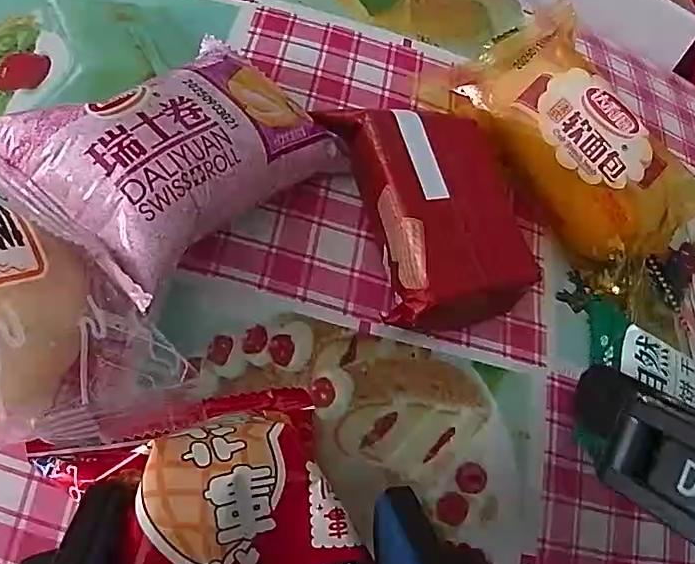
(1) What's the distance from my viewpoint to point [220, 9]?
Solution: ~224 millimeters
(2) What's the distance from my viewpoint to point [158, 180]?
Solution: ~133 millimeters
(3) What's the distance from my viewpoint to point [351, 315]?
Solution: ~181 millimeters
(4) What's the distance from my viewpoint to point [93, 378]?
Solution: ~122 millimeters
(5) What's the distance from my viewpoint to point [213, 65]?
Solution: ~166 millimeters
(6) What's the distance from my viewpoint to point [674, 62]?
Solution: ~319 millimeters
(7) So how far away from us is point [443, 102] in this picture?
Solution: ~204 millimeters
